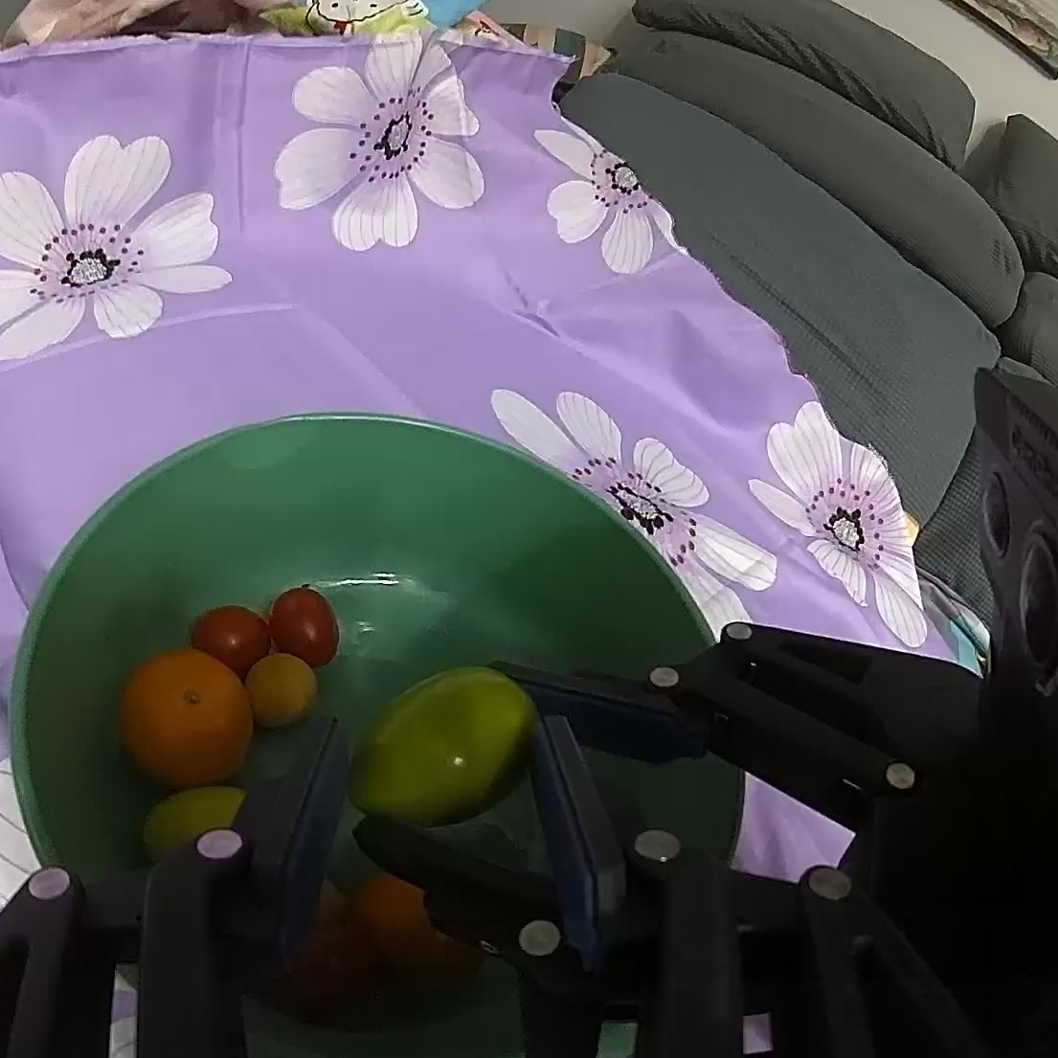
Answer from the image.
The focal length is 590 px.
**Find the true width of the dark red tomato located at (303,623).
A) 1 inch
B) 2 inches**
A

**The green fruit located at (441,754) less wide than 3 inches?
A) Yes
B) No**
A

**farther from camera: the green bowl or the dark red tomato located at (303,623)?
A) the green bowl
B) the dark red tomato**
A

**Quick check: how far is the dark red tomato located at (303,623) from the green bowl located at (446,551) (inches)? Roughly is fine.**
3 inches.

